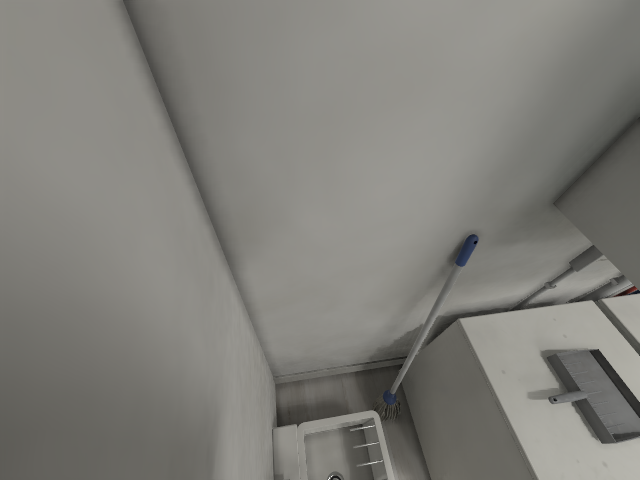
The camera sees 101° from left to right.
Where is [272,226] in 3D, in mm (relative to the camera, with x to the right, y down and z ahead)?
(-95, -27, 531)

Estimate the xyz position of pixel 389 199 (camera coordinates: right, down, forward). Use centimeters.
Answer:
(13.6, -8.0, 52.2)

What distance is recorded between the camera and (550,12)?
0.315 m

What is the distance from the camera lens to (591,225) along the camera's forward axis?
53.9 centimetres

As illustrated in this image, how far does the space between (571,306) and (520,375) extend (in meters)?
0.422

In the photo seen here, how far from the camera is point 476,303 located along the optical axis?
3.492ft

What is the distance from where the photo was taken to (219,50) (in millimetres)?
295

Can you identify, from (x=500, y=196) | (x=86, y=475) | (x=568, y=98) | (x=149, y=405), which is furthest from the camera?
(x=500, y=196)

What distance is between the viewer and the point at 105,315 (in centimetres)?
19.2

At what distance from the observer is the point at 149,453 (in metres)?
0.231

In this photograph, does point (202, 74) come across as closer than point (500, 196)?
Yes

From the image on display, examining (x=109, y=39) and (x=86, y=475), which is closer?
(x=86, y=475)

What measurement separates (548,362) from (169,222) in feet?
4.048

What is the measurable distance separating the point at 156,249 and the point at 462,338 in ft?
3.518

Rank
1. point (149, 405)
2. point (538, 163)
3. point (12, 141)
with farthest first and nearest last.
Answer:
point (538, 163), point (149, 405), point (12, 141)

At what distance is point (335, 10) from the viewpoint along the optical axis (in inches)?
11.16

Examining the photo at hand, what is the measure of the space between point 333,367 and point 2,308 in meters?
1.597

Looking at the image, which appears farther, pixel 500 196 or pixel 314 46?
pixel 500 196

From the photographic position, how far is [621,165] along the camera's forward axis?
484 millimetres

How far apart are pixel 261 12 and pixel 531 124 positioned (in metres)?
0.440

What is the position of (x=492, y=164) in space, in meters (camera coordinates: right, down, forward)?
(0.319, -0.139, 0.491)

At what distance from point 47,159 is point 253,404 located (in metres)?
0.818

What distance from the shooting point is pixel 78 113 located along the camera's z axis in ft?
0.599
